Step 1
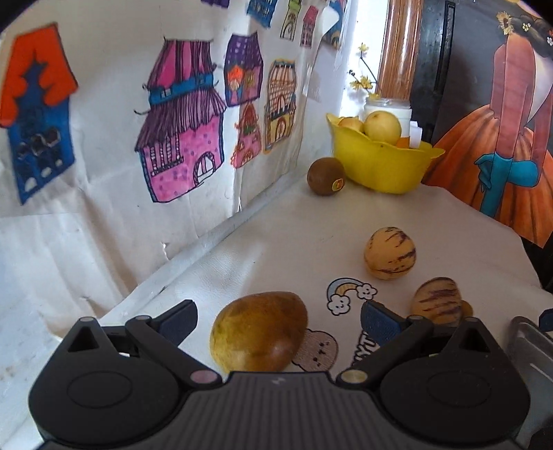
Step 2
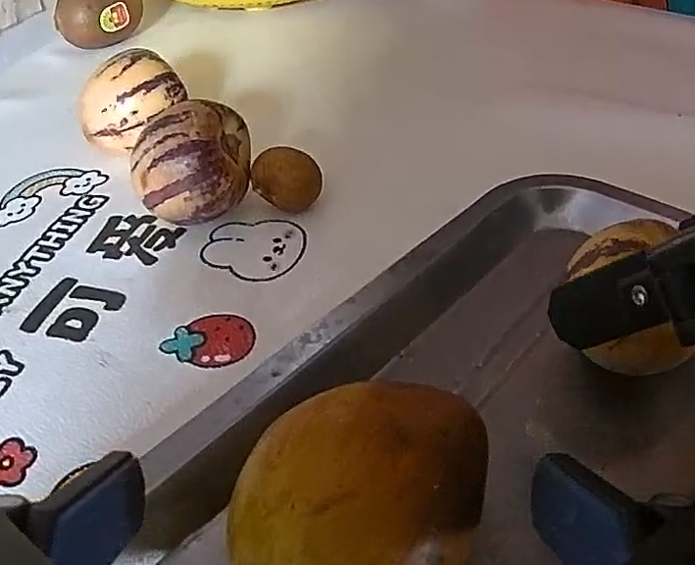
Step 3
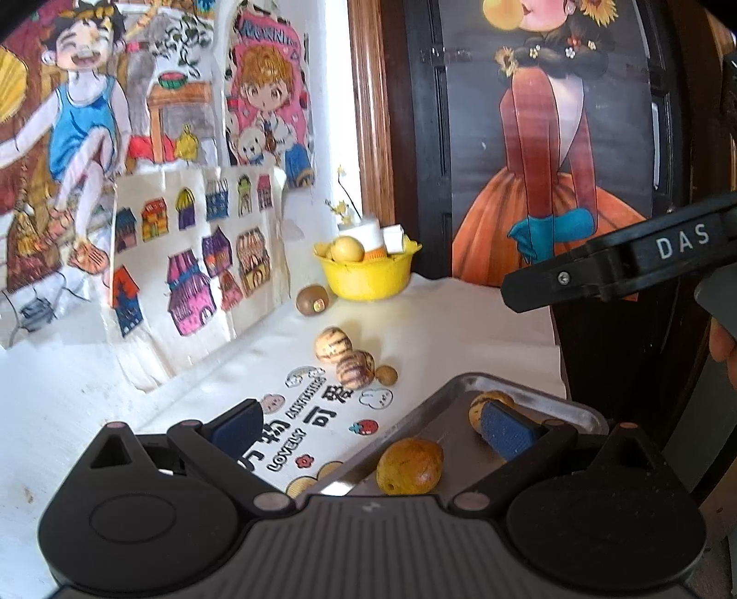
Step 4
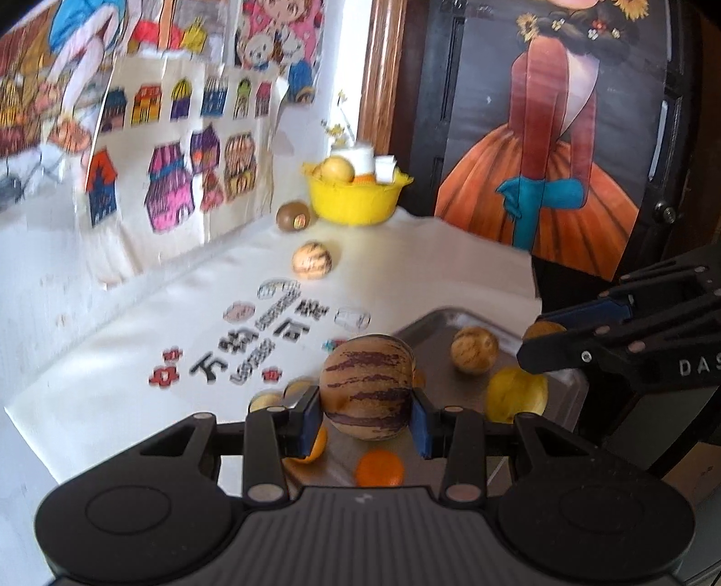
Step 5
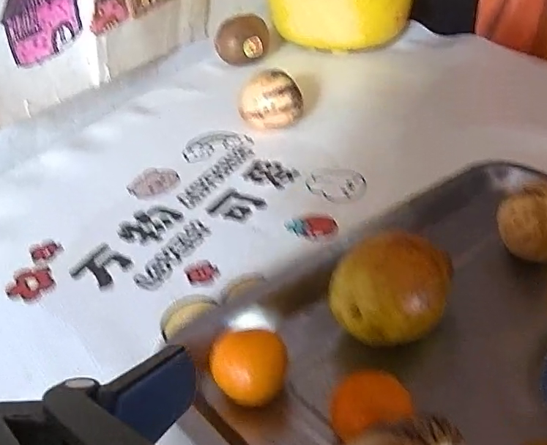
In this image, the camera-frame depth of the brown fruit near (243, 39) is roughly 575 mm.
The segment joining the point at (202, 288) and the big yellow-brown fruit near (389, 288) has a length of 114 mm.
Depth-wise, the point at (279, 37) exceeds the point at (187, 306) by 382 mm.
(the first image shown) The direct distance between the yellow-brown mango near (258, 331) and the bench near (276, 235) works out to 159 mm.
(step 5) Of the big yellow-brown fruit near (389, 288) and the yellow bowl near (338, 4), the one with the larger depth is the yellow bowl.
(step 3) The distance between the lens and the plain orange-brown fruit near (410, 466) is 256 mm.
